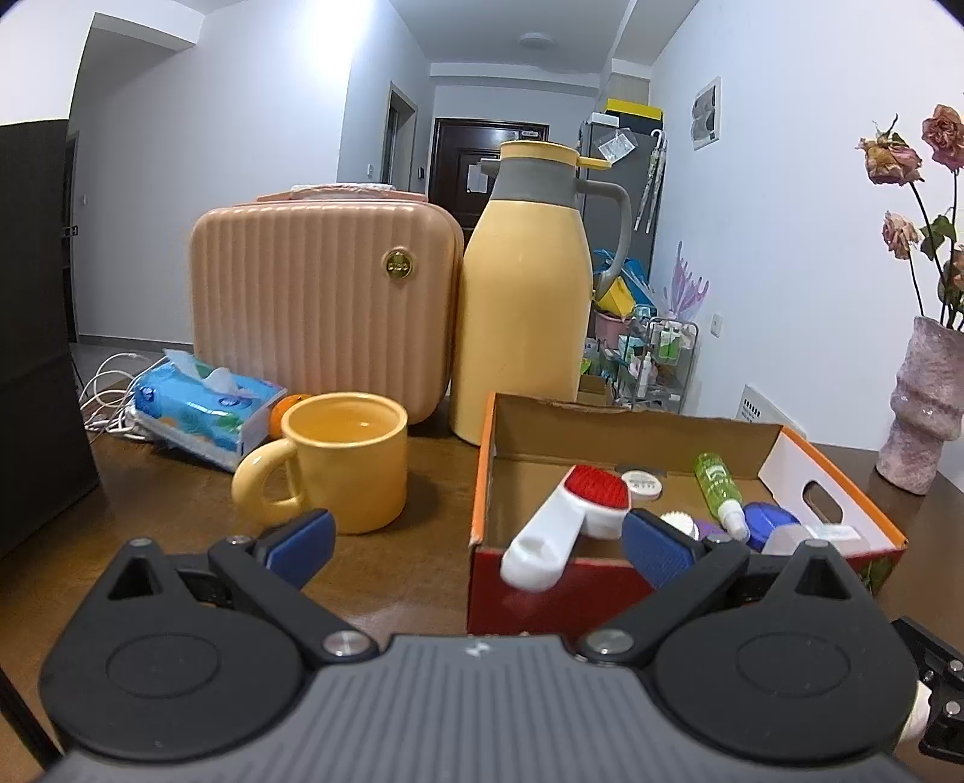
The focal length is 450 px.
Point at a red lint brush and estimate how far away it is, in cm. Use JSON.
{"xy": [566, 512], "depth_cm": 25.1}
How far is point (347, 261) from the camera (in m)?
0.41
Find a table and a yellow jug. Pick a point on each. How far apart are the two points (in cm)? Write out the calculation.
Table: at (421, 571), depth ≈ 29.1 cm
Yellow jug: at (520, 289), depth ≈ 41.0 cm
Offset across the image ≈ 23.4 cm
Depth offset = 41.0 − 29.1 = 11.9 cm
Straight-line distance = √(offset across the image² + depth offset²) = √(23.4² + 11.9²) = 26.3 cm
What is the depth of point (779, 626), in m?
0.05
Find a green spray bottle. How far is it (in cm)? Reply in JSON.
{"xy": [713, 482], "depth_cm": 37.9}
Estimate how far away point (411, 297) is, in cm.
41.6
